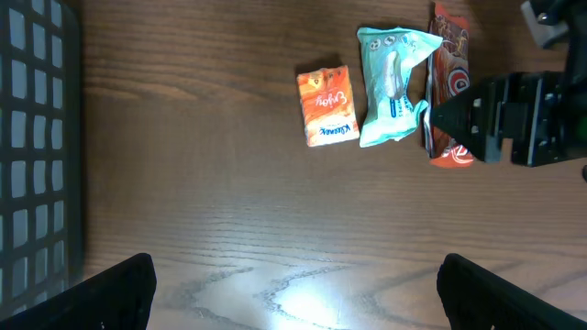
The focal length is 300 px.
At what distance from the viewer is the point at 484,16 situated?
13.04 inches

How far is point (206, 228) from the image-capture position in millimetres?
322

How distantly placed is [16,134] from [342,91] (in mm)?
264

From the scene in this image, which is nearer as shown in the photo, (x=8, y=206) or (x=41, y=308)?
(x=41, y=308)

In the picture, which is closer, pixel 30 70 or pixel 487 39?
pixel 30 70

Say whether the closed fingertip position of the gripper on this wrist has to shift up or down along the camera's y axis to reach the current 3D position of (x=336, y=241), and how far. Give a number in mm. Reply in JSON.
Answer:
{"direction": "down", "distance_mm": 50}

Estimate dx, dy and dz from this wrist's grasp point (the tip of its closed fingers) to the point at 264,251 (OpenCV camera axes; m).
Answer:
(-0.034, 0.061, 0.230)

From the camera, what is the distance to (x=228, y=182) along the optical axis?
0.32 m

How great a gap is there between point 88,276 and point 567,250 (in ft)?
1.77

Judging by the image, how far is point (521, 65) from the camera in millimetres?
334

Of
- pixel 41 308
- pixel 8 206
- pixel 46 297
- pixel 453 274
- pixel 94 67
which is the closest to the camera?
pixel 41 308

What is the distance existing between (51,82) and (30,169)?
0.08 meters

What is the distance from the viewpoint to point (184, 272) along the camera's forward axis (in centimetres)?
32.2

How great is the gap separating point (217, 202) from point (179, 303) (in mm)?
119

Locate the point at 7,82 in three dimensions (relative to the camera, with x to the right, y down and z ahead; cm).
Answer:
(-20.1, -5.8, 20.6)

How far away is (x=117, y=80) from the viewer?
31.3 cm

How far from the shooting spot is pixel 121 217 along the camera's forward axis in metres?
0.32

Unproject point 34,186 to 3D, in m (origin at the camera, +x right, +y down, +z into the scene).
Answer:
(-0.206, 0.017, 0.232)

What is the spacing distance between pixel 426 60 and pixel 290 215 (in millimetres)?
228

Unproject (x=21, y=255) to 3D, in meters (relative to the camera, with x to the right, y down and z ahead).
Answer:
(-0.204, 0.067, 0.219)

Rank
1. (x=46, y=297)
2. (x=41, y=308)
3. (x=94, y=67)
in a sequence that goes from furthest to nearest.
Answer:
1. (x=94, y=67)
2. (x=46, y=297)
3. (x=41, y=308)

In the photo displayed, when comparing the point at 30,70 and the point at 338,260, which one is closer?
the point at 30,70

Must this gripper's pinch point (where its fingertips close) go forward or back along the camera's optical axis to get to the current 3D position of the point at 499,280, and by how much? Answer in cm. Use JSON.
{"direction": "back", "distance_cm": 2.3}

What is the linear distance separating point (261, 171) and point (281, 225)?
0.203ft

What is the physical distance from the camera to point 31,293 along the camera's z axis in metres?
0.23

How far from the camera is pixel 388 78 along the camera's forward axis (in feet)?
0.94

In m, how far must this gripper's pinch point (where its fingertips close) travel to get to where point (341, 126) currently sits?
0.21
